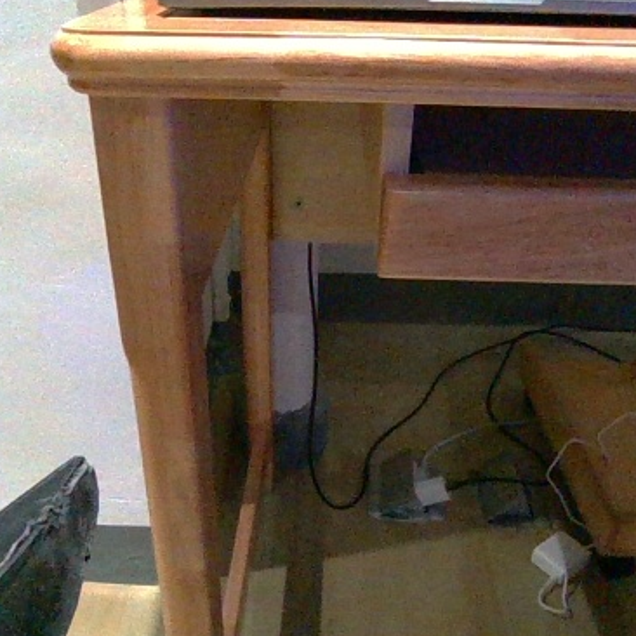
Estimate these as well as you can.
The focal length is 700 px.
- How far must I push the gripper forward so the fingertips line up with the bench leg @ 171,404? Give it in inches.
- Close to 10.2 inches.
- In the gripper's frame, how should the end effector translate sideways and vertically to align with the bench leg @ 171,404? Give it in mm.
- The gripper should go 89 millimetres to the left and 165 millimetres down.
